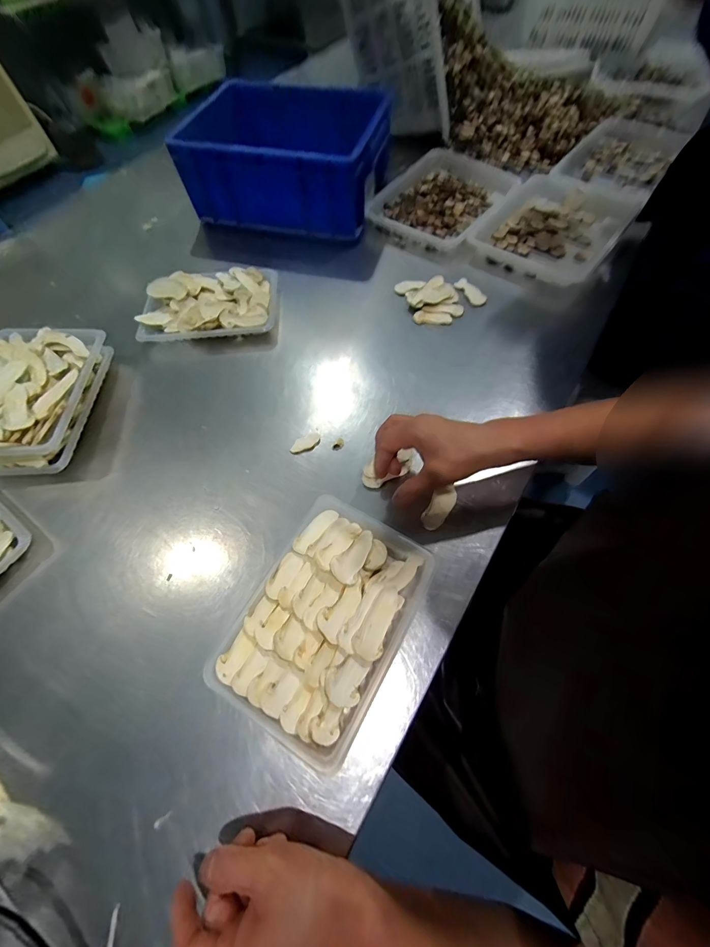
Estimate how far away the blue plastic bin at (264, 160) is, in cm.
64.2
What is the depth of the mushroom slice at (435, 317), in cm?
53.1
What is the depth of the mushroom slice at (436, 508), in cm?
38.6
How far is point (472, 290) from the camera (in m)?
0.548
